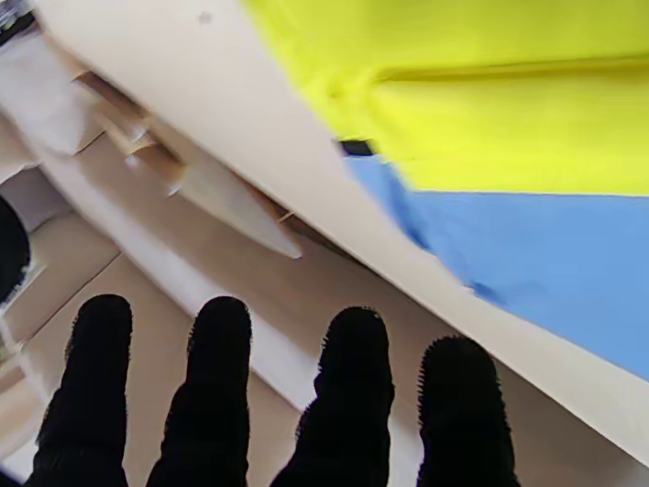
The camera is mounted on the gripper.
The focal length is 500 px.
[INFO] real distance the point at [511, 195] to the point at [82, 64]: 90.2cm
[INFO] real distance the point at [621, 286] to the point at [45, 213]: 77.8cm
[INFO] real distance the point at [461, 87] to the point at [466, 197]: 7.4cm
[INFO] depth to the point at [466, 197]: 27.3cm
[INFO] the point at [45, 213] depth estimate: 75.7cm
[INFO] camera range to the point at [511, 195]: 25.3cm
